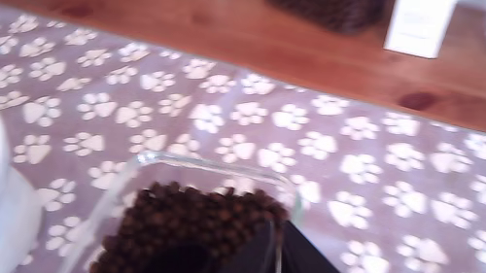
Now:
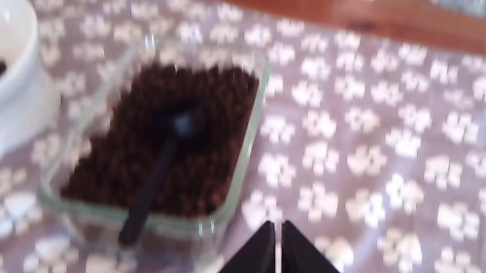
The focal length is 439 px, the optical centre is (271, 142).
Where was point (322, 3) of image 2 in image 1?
[369, 63]
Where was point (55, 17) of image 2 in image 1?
[51, 94]
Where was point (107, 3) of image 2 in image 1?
[114, 72]
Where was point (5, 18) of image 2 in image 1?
out of view
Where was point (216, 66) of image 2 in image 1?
[231, 192]
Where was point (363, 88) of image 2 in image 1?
[422, 200]
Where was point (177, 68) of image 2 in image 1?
[182, 192]
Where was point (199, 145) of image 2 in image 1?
out of view
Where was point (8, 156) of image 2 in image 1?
out of view
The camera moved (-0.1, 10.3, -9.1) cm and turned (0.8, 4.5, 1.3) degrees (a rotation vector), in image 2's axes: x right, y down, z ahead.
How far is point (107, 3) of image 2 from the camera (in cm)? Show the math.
Match in image 1: (114, 72)
Lens distortion: small
With the camera's turn undone = (114, 72) rotated by (-0.8, -4.5, -1.3) degrees = (73, 80)
Shift in y = 80 - 3 = 77 px
Pixels from centre = 80 - 142 = -62 px
Depth = (focal length × move down - pixels from centre × move ahead) / shift = (439 × 10.3 - (-62) × (-9.1)) / 77 = (4521.7 - 564.2) / 77 = 3957.5 / 77 = 51.4 cm
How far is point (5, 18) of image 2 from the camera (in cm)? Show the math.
Match in image 1: out of view, so can't triangulate
Estimated depth ≈ 36.0 cm
